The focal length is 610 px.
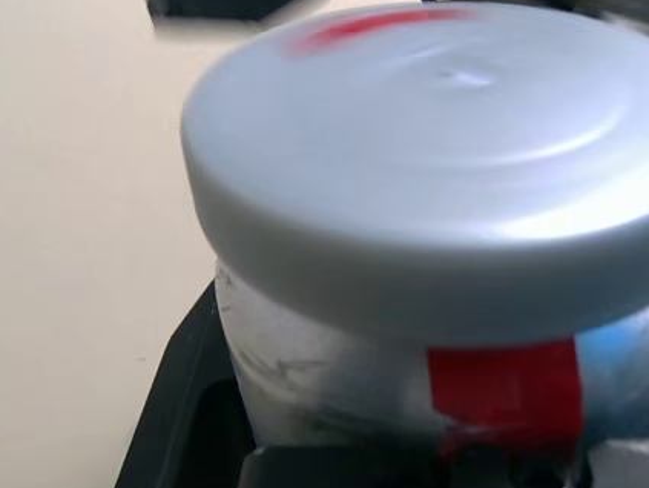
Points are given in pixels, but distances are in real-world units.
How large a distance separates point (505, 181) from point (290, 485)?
37 millimetres

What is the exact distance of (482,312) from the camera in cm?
5.8

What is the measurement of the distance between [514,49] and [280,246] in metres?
0.043

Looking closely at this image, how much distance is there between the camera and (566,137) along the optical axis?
6.4 cm

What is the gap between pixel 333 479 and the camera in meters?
0.062

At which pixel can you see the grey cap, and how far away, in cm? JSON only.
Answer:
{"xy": [464, 168], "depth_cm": 6.2}

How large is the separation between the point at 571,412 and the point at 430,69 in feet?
0.145

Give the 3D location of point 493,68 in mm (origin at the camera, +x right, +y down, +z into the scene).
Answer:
(22, -23, 75)

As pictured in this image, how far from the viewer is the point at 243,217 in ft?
0.206

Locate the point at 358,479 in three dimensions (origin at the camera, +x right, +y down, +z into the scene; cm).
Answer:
(0.4, 2.4, 6.2)

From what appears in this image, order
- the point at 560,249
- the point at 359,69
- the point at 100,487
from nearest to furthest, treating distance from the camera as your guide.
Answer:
the point at 560,249 < the point at 359,69 < the point at 100,487

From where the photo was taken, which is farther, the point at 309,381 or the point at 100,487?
the point at 100,487

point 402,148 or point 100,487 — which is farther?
point 100,487

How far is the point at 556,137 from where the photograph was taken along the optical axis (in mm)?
64

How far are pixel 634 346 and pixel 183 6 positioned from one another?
0.119 metres

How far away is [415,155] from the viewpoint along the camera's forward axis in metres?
0.064

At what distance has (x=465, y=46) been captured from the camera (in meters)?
0.080

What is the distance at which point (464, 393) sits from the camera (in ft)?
0.207
